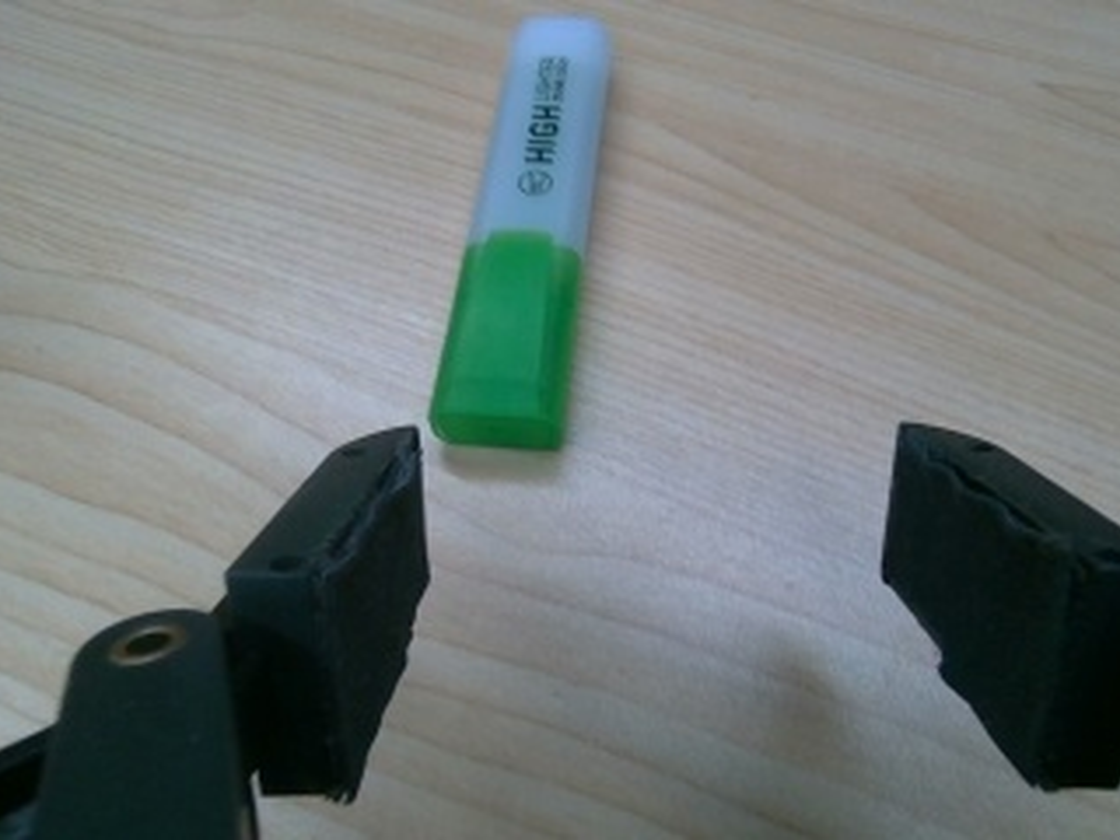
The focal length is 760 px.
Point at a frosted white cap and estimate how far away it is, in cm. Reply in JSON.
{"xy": [537, 183], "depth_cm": 16.1}
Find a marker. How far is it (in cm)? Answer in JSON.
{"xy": [502, 393], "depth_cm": 13.4}
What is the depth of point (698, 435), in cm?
14.6
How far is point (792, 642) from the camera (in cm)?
12.7
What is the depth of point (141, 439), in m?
0.146
